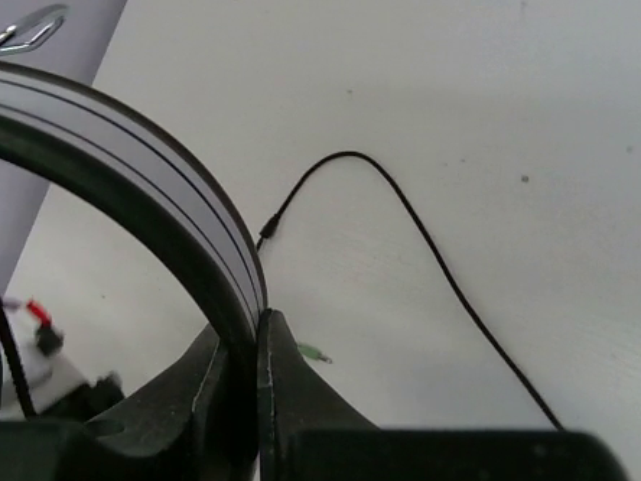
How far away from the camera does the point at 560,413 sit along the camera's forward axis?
0.40 m

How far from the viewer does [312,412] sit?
0.263ft

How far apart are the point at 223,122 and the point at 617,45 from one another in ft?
1.37

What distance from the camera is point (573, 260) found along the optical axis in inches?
16.87

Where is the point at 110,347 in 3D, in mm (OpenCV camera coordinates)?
(-265, 135, 690)

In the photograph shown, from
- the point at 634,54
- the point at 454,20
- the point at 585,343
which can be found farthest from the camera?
the point at 454,20

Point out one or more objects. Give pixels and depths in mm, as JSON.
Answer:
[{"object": "headband", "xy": [132, 171], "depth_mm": 100}]

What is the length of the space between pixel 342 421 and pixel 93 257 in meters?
0.76

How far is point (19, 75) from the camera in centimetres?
10.4

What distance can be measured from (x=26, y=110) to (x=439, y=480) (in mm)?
92

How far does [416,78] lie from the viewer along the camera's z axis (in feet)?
1.80

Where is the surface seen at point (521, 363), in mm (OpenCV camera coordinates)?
(148, 91, 428)

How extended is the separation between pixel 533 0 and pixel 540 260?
9.13 inches

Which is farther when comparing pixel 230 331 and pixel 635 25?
pixel 635 25

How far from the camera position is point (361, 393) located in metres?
0.49

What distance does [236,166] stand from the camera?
25.79 inches

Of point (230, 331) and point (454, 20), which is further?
point (454, 20)

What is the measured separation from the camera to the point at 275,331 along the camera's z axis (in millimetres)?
121
